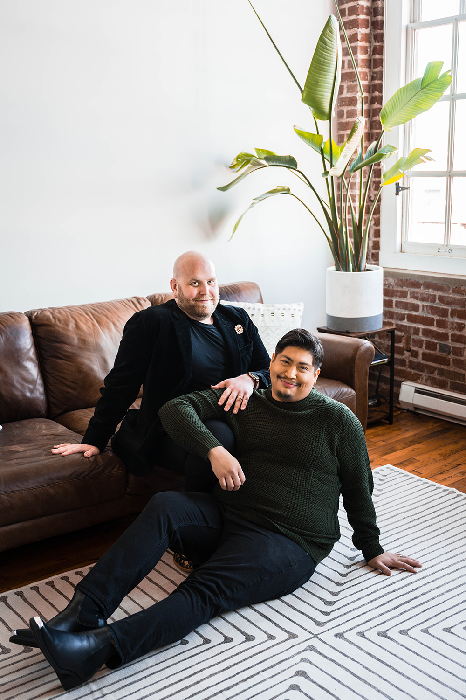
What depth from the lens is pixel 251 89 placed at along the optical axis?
3.64 metres

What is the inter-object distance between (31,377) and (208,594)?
143 centimetres

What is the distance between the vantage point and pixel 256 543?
1863 mm

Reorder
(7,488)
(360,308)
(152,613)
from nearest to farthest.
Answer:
(152,613) < (7,488) < (360,308)

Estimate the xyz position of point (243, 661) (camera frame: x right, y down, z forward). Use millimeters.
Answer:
(30, 877, 1728)

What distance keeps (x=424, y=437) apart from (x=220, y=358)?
1.70 metres

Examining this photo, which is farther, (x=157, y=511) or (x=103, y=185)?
(x=103, y=185)

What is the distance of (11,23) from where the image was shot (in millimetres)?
2787

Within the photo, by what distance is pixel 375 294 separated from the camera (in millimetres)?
3568

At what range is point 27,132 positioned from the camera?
2896 mm

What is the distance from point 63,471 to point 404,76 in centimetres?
318

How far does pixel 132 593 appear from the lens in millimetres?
2066

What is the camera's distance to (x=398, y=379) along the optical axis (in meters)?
4.07

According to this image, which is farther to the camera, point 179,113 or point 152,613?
point 179,113

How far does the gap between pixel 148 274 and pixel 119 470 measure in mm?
1399

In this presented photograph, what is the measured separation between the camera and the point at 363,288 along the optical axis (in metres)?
3.52

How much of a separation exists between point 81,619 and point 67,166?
7.22 feet

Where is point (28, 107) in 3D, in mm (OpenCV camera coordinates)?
(-964, -1145, 2887)

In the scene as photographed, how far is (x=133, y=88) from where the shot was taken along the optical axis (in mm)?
3193

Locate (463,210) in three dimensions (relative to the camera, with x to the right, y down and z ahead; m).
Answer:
(1.37, -0.83, 3.64)

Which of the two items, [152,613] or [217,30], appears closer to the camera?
[152,613]

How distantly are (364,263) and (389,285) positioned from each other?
485 mm

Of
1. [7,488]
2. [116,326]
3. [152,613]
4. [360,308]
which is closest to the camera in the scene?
[152,613]
